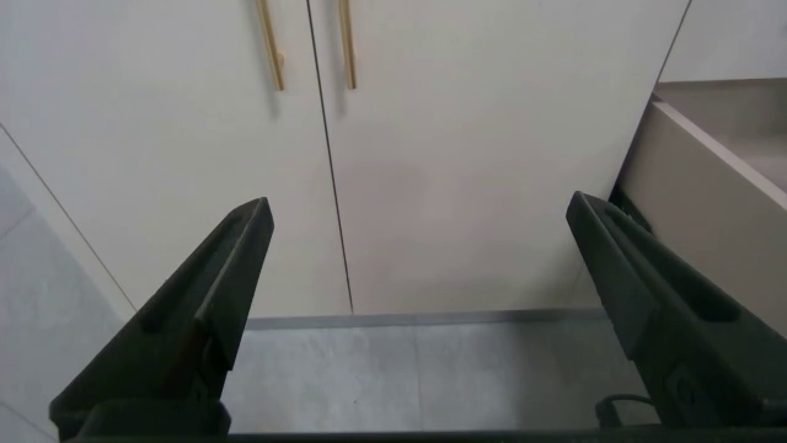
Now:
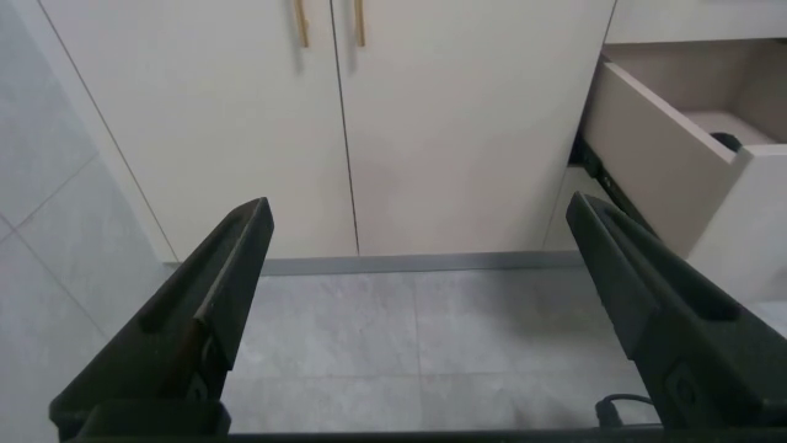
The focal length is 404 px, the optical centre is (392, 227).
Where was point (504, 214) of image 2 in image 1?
[523, 270]
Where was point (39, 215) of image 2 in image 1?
out of view
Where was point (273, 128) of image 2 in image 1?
[245, 181]
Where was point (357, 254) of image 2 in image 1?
[350, 312]
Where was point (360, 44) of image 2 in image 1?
[351, 87]
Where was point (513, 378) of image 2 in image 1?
out of view
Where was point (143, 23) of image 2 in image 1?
[68, 59]
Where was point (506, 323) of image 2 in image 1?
[523, 391]
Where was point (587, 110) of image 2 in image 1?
[628, 155]
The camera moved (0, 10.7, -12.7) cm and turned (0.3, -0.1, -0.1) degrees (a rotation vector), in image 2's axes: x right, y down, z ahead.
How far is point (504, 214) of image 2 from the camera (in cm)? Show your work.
Match in image 1: (523, 270)
Lens distortion: small
With the camera's turn undone = (523, 270) rotated by (-0.3, 0.1, 0.1) degrees = (524, 272)
Parallax in y = 272 - 214 = 58 px
Pixels from centre = 272 - 227 = 45 px
Depth = (focal length * move down - pixels from centre * move ahead) / parallax = (404 * 10.7 - 45 * (-12.7)) / 58 = (4322.8 - (-571.5)) / 58 = 4894.3 / 58 = 84.4 cm
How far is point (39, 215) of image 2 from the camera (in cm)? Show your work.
Match in image 1: out of view, so can't triangulate
Depth by eye: about 57.2 cm
